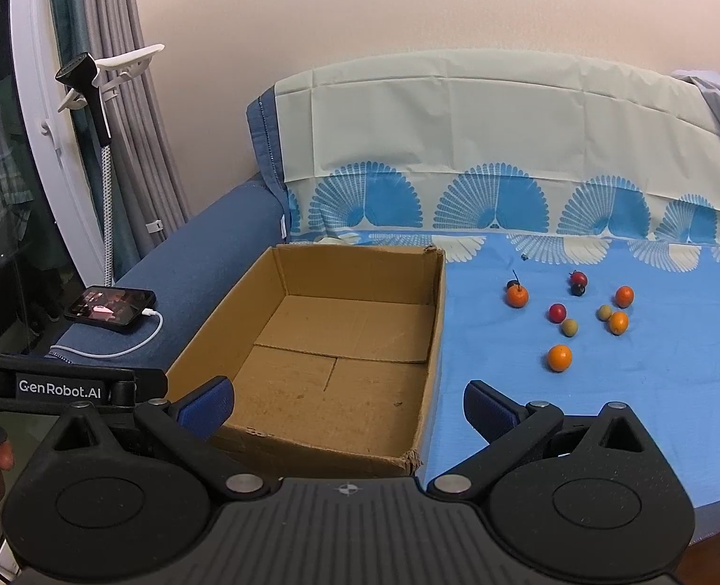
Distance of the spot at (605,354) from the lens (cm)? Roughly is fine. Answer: Around 44 centimetres.
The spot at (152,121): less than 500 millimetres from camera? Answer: no
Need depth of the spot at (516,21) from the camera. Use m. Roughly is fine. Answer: The camera is 0.64 metres from the spot at (516,21).
